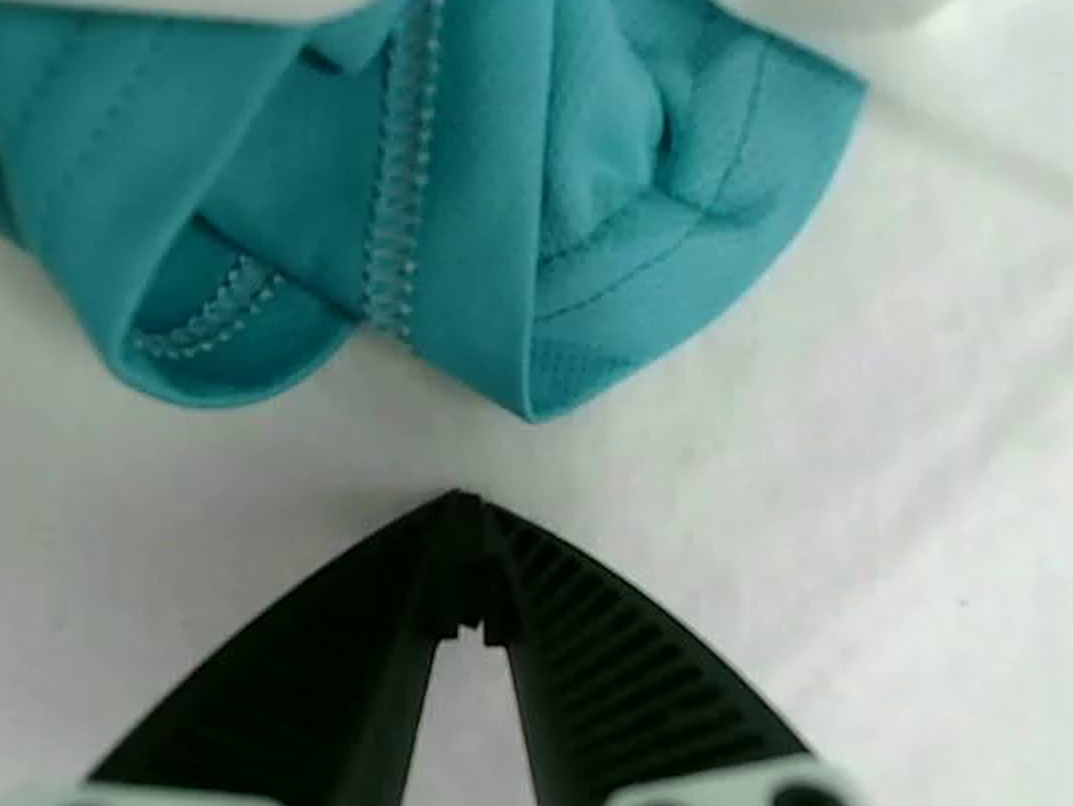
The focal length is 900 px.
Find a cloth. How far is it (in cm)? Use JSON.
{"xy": [1008, 27], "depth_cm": 9.9}
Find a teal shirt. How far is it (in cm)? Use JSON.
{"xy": [532, 163], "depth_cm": 9.5}
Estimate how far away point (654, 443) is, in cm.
11.3
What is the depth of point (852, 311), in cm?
10.8
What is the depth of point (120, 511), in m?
0.12
